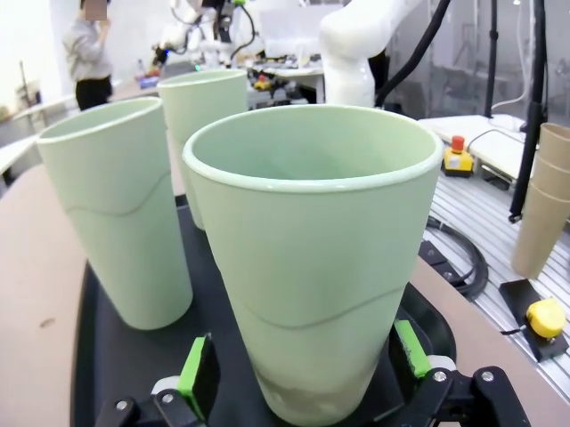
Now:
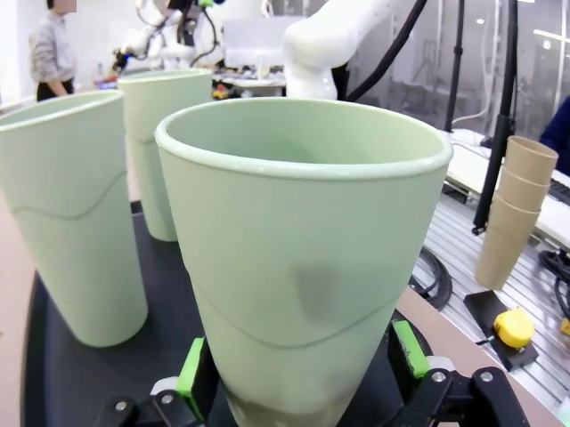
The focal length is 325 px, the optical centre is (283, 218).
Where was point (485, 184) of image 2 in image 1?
[520, 172]
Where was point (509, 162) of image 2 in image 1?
[543, 150]
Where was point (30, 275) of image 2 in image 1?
[82, 265]
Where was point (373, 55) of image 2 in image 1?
[412, 40]
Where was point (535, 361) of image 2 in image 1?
[565, 352]
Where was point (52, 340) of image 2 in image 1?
[101, 324]
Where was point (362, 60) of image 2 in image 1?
[402, 45]
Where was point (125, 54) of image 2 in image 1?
[164, 49]
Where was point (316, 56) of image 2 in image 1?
[351, 47]
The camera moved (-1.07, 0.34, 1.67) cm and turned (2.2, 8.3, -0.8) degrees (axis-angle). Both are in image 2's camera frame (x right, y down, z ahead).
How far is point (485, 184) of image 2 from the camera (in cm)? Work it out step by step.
Match in image 1: (520, 172)
Lens distortion: too large to triangulate
Estimated depth ≈ 45.9 cm
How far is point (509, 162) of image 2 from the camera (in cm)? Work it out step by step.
Match in image 1: (543, 150)
Lens distortion: too large to triangulate
Estimated depth ≈ 39.1 cm
